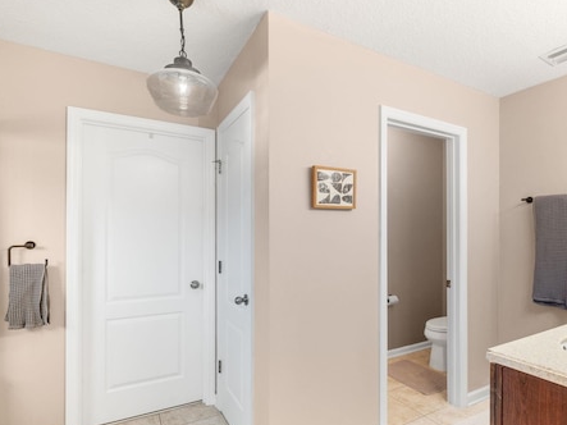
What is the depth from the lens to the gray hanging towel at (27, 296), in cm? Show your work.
Edge pixels: (27, 263), (27, 328)
Real size across the view ≈ 38.1 cm
Size in pixels = 328 − 263 = 65 px
Focal length ≈ 330 px
Distance from the camera = focal length × real size ÷ size in pixels = 330 × 38.1 ÷ 65 = 193.4 cm
